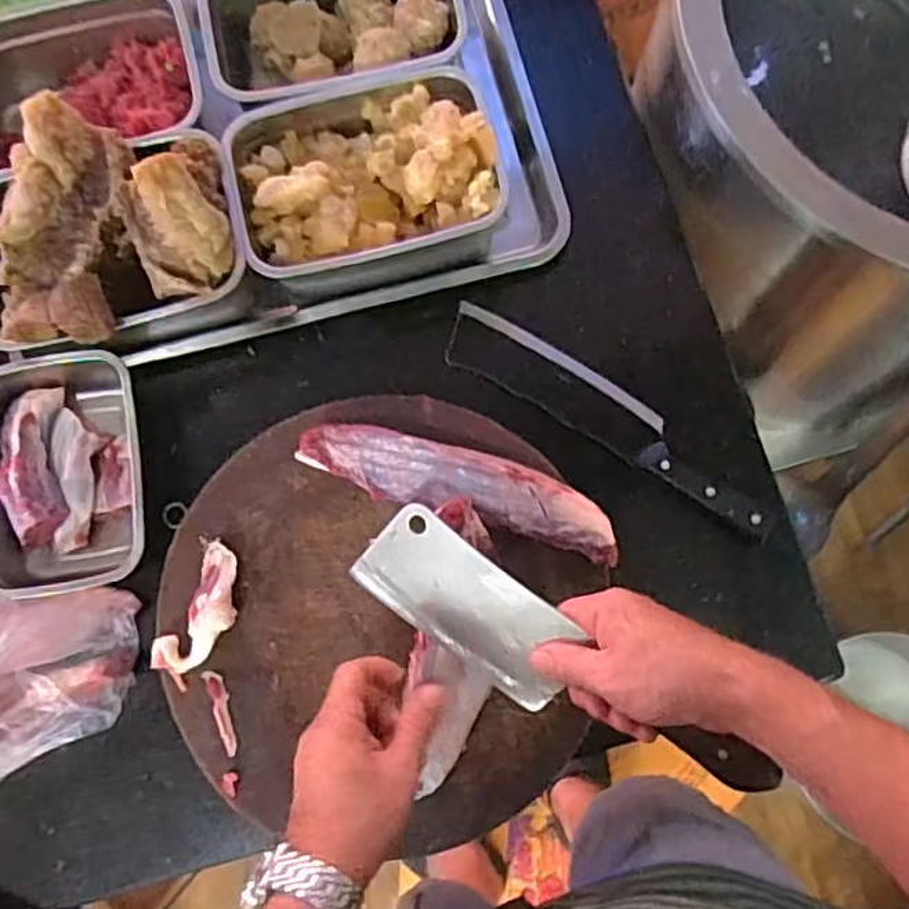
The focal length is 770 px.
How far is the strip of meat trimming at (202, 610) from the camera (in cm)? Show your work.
Endpoints: (233, 552), (170, 677)
Physical span ≈ 10.3 cm
Apparent span = √((233 − 170)² + (677 − 552)²) = 140 px
Distance from the camera = focal length × physical span ÷ apparent span = 770 × 10.3 ÷ 140 = 56.7 cm
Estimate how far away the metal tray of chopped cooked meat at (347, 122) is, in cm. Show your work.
Endpoints: (233, 218), (500, 147)
Physical span ≈ 22.1 cm
Apparent span = √((500 − 233)² + (218 − 147)²) = 276 px
Distance from the camera = focal length × physical span ÷ apparent span = 770 × 22.1 ÷ 276 = 61.7 cm
